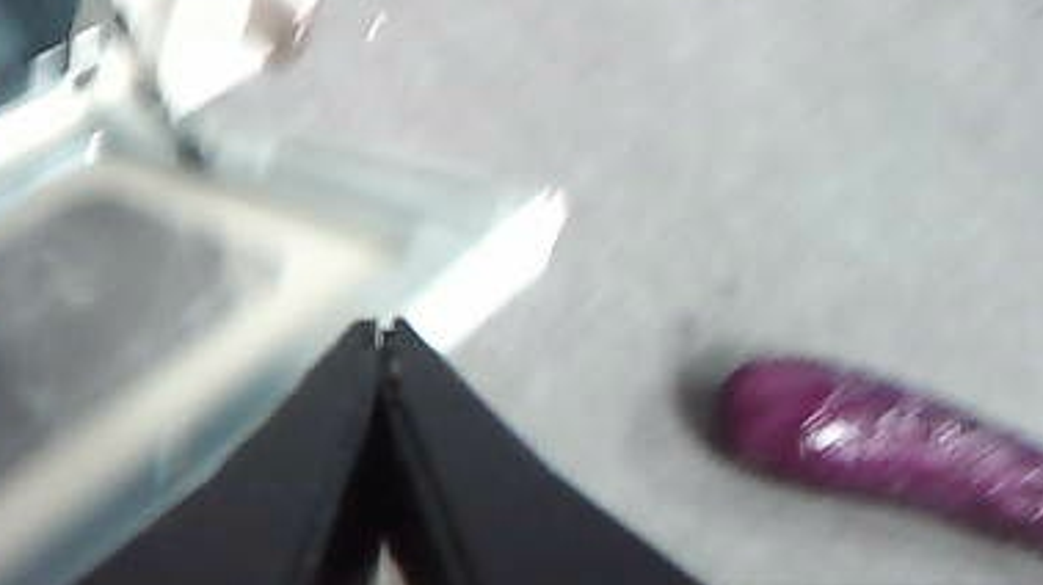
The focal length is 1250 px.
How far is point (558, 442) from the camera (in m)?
0.392
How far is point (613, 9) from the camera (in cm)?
49.4
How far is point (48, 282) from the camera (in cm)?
36.8
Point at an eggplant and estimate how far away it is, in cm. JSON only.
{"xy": [815, 423], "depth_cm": 38.7}
